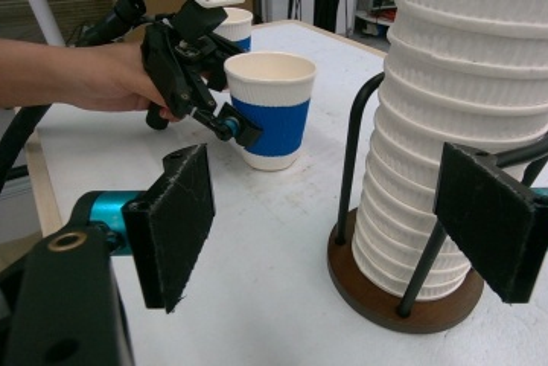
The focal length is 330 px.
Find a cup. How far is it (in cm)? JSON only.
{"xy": [274, 87], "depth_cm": 26.0}
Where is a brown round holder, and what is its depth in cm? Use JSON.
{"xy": [436, 316], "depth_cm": 19.6}
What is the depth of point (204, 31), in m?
0.292
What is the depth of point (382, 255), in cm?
19.3
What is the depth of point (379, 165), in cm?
16.9
